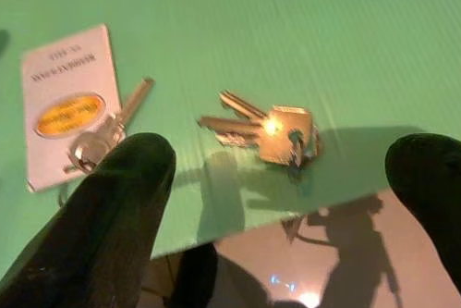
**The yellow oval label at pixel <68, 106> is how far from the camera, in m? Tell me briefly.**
Measured from the camera, the yellow oval label at pixel <68, 106> is 0.193 m away.

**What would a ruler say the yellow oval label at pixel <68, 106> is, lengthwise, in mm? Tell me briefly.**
Measured along its longest side, the yellow oval label at pixel <68, 106> is about 39 mm.

